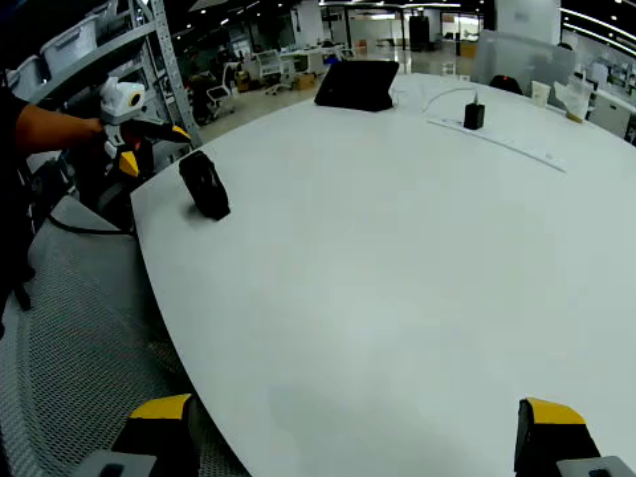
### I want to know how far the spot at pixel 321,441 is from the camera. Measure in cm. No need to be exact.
15 cm

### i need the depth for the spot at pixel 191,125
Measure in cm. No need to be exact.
106 cm

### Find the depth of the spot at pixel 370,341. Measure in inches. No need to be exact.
8 in

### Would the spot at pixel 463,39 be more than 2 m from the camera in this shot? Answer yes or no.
yes

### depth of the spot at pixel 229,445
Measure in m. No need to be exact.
0.16 m

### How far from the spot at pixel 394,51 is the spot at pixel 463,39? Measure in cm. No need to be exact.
142 cm

